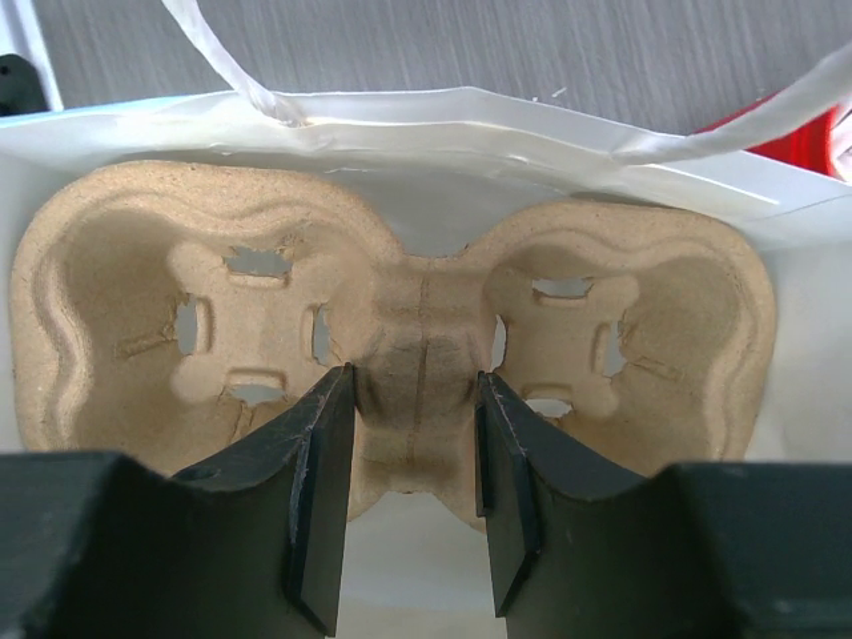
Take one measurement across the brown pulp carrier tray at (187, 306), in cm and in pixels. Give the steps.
Real size ≈ 21.1 cm
Opposite edges: (12, 313), (762, 387)
Size in the image = sqrt((762 - 12)^2 + (387 - 313)^2) = 754 px
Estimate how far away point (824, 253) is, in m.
0.13
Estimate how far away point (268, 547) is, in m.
0.06
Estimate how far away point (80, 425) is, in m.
0.14
